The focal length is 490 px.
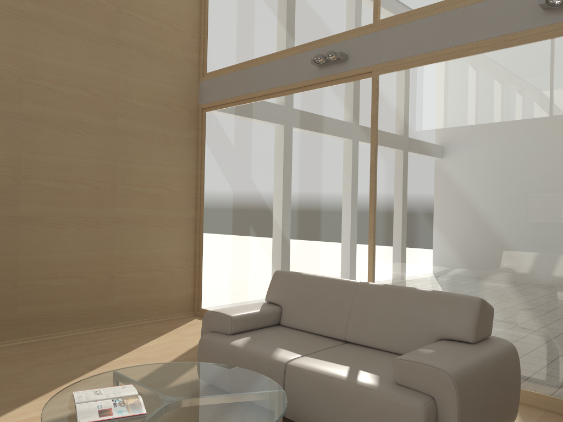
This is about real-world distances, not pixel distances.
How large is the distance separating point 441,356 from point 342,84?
2.91 m

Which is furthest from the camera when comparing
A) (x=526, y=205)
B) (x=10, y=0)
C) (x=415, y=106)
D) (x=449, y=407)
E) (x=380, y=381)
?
(x=10, y=0)

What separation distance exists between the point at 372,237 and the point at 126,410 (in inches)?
107

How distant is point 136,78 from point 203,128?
40.2 inches

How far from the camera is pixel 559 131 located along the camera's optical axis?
3.38 meters

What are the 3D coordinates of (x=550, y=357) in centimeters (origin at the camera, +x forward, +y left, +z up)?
(339, -187, -102)

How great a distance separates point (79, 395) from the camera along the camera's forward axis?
243 cm

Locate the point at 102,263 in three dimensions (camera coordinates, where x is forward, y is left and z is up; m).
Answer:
(5.37, 1.97, -0.58)

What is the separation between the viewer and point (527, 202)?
3512 millimetres

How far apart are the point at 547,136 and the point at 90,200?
4.36 m

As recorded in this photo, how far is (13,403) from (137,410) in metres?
1.57

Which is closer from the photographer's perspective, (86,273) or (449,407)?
(449,407)

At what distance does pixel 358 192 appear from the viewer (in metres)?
4.56

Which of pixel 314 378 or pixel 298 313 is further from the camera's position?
pixel 298 313

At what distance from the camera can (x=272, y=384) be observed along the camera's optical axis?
2722 millimetres

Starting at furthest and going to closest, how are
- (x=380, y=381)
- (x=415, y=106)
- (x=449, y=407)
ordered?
(x=415, y=106)
(x=380, y=381)
(x=449, y=407)

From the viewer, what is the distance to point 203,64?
6.26m

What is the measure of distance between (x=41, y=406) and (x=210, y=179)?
3393 mm

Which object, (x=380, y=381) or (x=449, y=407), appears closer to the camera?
(x=449, y=407)

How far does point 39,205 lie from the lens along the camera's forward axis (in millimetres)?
4883

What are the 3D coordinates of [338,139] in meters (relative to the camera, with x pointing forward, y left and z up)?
(4.74, -0.55, 0.69)

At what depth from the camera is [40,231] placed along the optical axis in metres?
4.90

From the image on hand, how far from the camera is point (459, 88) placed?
3877mm
